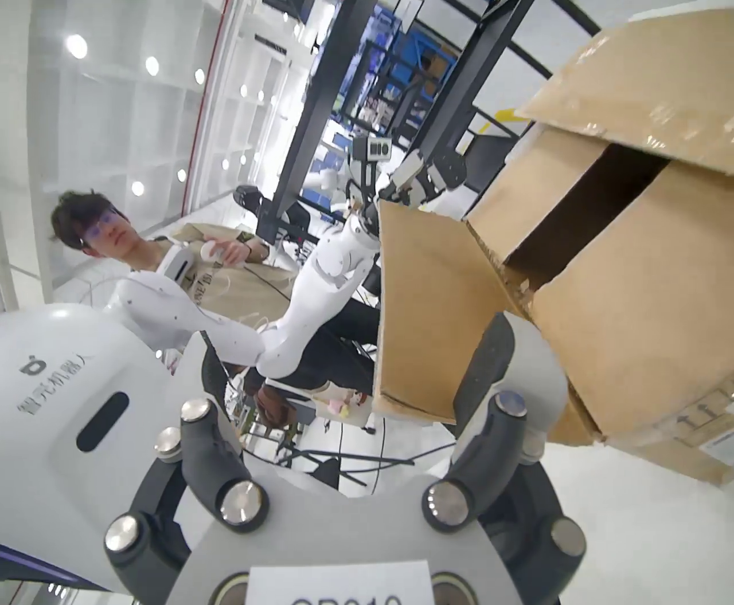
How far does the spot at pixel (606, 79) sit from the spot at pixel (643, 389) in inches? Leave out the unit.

9.8

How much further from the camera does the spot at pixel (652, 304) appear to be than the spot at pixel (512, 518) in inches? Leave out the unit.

2.3

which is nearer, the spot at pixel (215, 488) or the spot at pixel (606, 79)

spot at pixel (215, 488)

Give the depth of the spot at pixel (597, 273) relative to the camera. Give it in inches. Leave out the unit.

6.5

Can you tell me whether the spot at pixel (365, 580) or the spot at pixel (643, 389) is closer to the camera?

spot at pixel (365, 580)

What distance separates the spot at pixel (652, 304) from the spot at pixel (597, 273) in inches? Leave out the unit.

1.5

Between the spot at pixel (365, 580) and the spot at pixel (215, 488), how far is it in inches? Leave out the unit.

1.5

